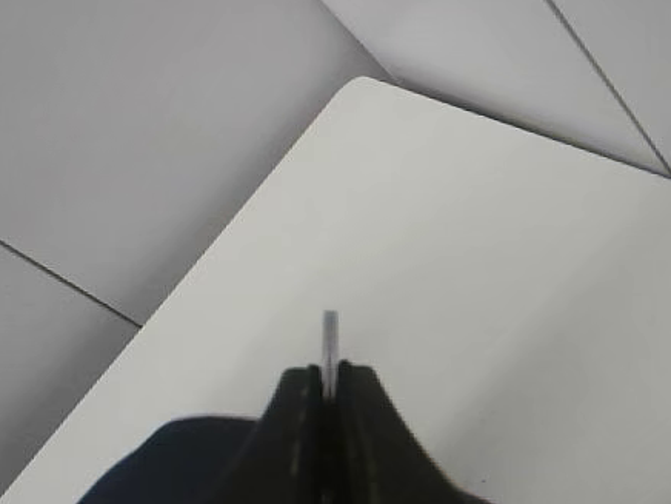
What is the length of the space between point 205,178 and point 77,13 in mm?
200

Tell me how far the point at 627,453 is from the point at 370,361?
7.53 inches

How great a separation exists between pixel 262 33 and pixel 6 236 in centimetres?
32.6

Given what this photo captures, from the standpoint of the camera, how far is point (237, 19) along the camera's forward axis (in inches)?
29.18

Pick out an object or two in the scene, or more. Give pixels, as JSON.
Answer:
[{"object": "thin ring", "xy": [328, 329]}]

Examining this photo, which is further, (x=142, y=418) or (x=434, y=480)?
(x=142, y=418)

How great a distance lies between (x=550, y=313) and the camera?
40.3cm

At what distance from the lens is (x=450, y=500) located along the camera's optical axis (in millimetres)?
80

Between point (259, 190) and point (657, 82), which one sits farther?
point (259, 190)

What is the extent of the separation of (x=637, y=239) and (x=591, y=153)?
3.18 inches

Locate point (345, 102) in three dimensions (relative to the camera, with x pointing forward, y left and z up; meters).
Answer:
(0.753, -0.010, 0.149)

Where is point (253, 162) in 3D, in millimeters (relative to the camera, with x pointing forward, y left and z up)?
(808, 88, 96)

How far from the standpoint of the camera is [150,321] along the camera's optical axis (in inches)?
31.32

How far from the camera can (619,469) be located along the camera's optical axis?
32.5 cm

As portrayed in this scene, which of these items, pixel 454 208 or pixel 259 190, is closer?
pixel 454 208

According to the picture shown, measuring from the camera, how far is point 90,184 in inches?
30.02

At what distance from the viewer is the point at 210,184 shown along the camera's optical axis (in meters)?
0.803

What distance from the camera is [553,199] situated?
45.2 centimetres
